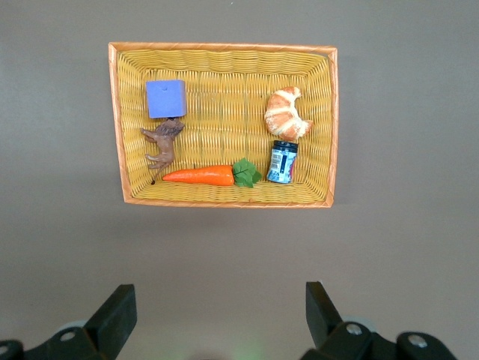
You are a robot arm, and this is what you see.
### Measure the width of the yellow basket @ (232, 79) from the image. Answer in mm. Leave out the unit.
394

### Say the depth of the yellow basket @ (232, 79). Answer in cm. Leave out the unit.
55.4

